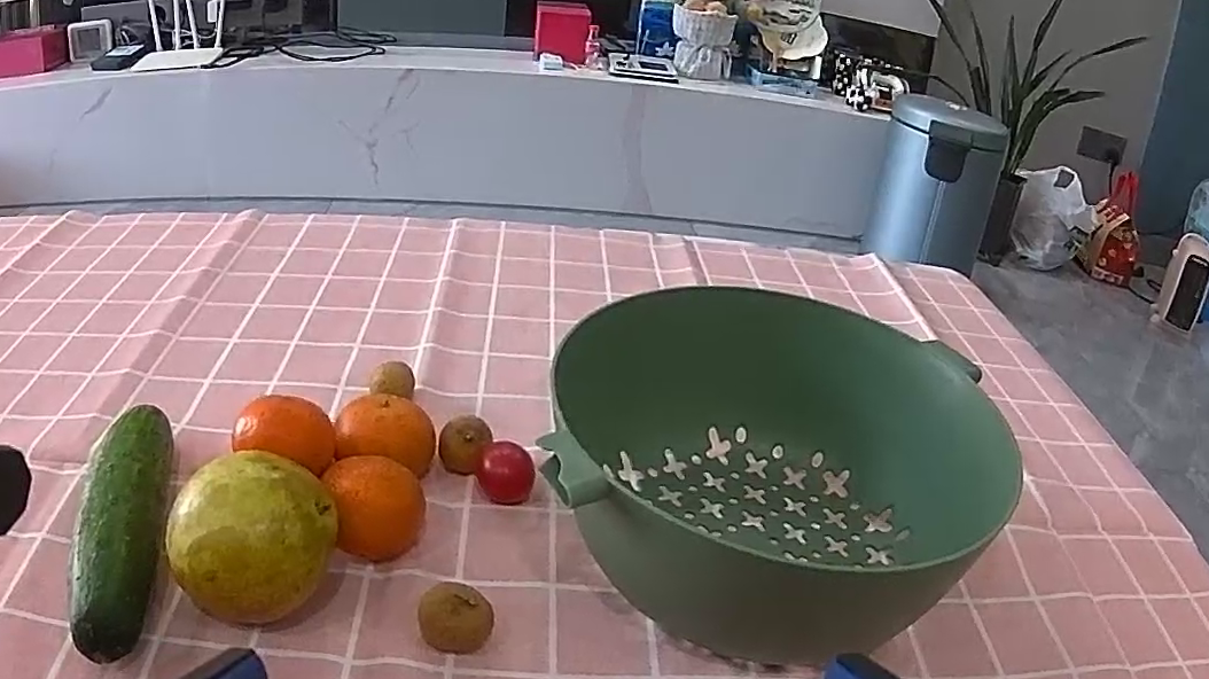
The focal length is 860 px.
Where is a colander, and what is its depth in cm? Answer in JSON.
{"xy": [780, 470], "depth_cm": 42.1}
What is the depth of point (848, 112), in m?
1.67
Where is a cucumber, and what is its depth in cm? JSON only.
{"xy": [117, 538], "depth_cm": 30.0}
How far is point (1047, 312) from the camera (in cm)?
167.5
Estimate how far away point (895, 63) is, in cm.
184.3
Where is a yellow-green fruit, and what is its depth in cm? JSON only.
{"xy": [251, 532], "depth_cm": 28.1}
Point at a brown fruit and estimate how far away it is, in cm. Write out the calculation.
Pixel: (455, 615)
Edges: (418, 618), (493, 618)
Apparent size = 493 − 418 = 75 px
Physical size ≈ 2.8 cm
Depth = focal length × physical size / apparent size = 860 × 2.8 / 75 = 32.1 cm
